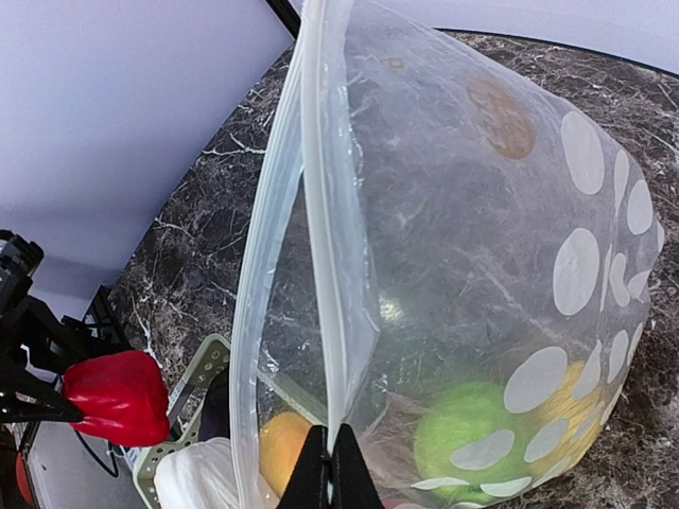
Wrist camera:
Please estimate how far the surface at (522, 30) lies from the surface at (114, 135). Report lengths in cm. approx. 71.6 cm
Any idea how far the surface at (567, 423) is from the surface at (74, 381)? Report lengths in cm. approx. 32.0 cm
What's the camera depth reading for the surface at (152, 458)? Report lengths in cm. approx. 32.4 cm
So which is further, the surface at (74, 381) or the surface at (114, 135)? the surface at (114, 135)
